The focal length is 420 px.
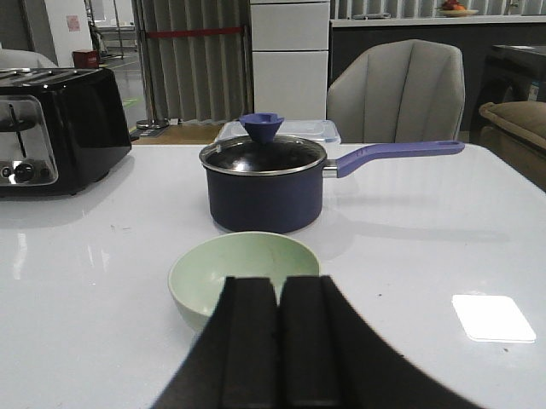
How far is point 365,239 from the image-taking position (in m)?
0.529

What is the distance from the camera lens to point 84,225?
1.914ft

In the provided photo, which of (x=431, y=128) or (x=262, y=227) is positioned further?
(x=431, y=128)

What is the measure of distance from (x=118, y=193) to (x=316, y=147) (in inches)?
13.04

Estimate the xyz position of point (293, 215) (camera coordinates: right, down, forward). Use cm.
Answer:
(3.0, 2.6, 53.6)

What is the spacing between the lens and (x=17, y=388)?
12.90 inches

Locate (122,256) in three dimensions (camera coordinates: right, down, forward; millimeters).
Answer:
(-177, 75, 505)

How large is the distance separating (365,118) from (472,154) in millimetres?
799

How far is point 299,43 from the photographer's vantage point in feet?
10.392

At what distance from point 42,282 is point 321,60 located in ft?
9.856

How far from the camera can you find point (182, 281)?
0.403 metres

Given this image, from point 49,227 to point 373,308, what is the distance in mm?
443

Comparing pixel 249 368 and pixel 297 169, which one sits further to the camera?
pixel 297 169

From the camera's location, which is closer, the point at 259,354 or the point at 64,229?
the point at 259,354

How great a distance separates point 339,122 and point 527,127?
0.614 meters

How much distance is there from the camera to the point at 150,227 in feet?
1.882

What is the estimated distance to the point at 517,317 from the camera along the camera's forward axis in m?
0.390

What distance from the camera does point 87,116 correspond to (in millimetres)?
683

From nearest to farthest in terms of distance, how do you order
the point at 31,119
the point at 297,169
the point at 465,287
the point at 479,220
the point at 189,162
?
the point at 465,287, the point at 297,169, the point at 479,220, the point at 31,119, the point at 189,162

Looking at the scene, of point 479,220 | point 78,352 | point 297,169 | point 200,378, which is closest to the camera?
point 200,378

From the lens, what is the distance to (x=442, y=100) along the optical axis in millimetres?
1389

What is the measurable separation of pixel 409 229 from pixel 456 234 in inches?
2.21

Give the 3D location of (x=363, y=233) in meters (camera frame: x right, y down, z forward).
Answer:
(0.121, 0.051, 0.541)
